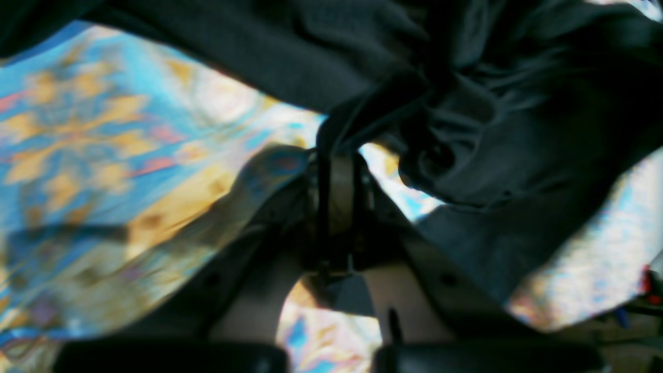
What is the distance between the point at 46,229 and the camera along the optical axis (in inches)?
4.81

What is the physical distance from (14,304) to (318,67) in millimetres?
188

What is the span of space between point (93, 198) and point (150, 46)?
8.1 cm

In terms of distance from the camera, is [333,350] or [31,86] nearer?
[31,86]

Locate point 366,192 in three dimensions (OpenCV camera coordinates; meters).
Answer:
(0.010, 0.001, 0.094)

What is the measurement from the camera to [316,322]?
0.18 metres

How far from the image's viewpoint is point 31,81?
0.12 meters

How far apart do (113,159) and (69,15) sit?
0.07 metres

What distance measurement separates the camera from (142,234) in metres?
0.14

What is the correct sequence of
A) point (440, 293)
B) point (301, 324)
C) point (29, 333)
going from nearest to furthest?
point (440, 293) < point (29, 333) < point (301, 324)

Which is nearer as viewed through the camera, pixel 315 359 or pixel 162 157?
pixel 162 157

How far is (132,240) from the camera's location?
137 mm

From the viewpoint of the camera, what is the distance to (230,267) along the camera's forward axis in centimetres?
6.6

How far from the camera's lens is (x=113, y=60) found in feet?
0.44

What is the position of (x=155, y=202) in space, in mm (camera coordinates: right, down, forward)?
(-92, 7, 142)

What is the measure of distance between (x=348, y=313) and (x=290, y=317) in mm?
42

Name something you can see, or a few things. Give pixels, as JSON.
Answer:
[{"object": "t-shirt", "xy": [491, 113]}]

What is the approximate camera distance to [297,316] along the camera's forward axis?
0.18 meters
